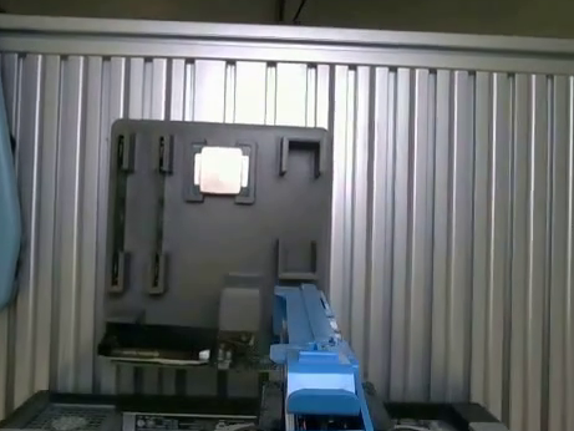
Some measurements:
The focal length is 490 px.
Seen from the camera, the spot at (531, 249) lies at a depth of 0.485 meters.
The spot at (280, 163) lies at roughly 0.461 meters from the camera.
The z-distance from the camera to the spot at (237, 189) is 0.447 meters.
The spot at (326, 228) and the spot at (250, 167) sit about 0.092 meters from each other.
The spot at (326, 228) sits 0.467 meters from the camera.
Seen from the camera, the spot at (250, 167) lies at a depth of 0.453 meters.
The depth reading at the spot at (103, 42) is 0.457 meters.
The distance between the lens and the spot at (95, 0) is 1.256 meters.
